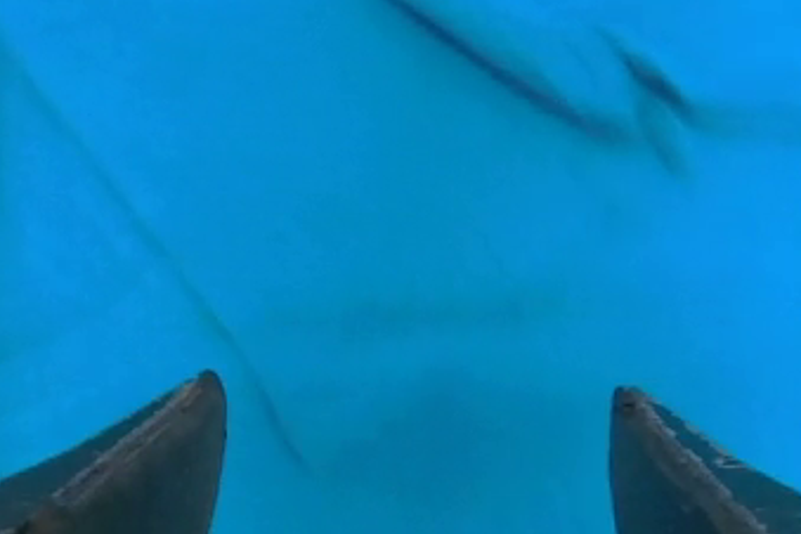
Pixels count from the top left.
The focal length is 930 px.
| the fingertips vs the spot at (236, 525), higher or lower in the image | higher |
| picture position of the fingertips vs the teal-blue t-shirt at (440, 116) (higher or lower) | lower |
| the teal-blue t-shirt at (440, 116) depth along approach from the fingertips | 15.7 centimeters |
